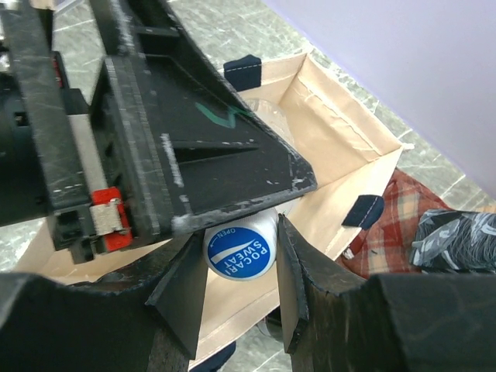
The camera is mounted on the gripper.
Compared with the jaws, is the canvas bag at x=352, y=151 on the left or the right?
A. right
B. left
A
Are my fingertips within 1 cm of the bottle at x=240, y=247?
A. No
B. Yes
A
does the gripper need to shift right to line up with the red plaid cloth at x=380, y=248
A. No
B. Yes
B
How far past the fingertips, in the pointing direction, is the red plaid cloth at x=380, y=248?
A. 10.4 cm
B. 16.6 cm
B
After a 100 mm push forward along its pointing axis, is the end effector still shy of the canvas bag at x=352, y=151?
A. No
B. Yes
B
